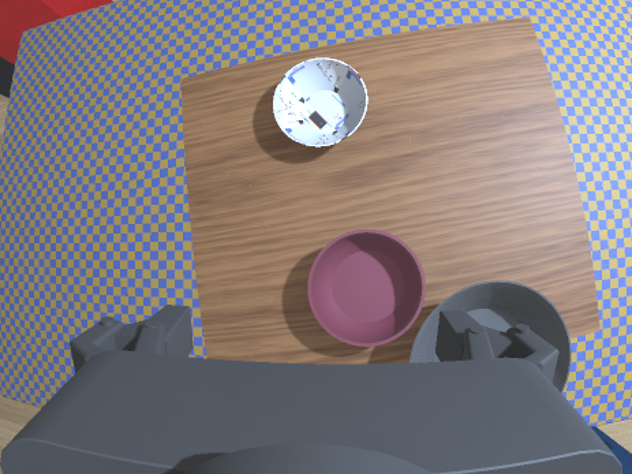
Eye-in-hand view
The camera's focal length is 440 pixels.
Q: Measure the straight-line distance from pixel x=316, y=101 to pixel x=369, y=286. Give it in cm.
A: about 23.4cm
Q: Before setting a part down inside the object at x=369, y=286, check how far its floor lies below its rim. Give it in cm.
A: about 4.1cm
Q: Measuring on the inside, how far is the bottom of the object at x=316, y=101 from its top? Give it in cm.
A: about 3.8cm
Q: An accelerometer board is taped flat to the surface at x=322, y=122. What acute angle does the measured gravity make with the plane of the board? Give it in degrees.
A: about 90°
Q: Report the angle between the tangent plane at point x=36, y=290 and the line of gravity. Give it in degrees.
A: about 90°
